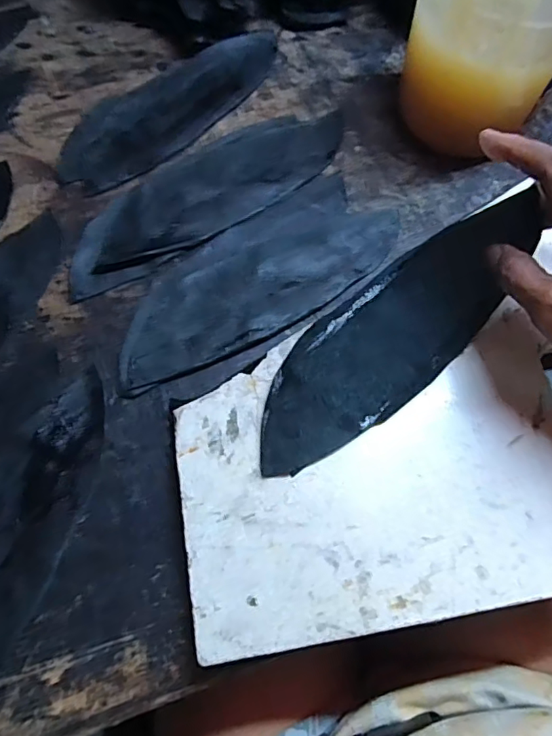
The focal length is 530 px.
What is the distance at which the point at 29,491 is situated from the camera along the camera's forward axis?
297mm

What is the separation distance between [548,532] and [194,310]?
0.241 meters

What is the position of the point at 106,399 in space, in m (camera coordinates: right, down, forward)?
(-0.103, 0.019, 0.320)

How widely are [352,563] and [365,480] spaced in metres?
0.044

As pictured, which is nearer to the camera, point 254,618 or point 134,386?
point 254,618

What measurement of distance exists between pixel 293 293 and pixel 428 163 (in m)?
0.156

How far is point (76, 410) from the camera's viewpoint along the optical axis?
1.055ft

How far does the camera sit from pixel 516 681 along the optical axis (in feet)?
0.990

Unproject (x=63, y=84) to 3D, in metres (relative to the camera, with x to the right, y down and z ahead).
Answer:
(-0.175, -0.234, 0.437)

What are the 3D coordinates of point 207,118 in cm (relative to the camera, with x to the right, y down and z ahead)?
(-5.5, -20.1, 42.7)

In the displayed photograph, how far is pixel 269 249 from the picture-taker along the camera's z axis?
371mm

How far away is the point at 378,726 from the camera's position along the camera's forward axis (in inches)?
11.80

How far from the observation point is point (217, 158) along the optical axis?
403mm

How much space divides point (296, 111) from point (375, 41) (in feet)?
0.364

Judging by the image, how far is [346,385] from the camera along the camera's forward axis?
0.999 ft

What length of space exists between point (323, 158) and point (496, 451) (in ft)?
0.832

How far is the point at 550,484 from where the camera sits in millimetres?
287

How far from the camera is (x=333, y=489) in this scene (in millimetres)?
283

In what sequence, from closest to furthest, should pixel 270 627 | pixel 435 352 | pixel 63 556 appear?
pixel 270 627 < pixel 63 556 < pixel 435 352

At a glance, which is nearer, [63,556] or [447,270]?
[63,556]

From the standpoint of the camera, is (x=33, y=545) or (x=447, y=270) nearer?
(x=33, y=545)

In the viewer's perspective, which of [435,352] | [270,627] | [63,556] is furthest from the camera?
[435,352]

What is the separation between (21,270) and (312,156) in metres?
0.229
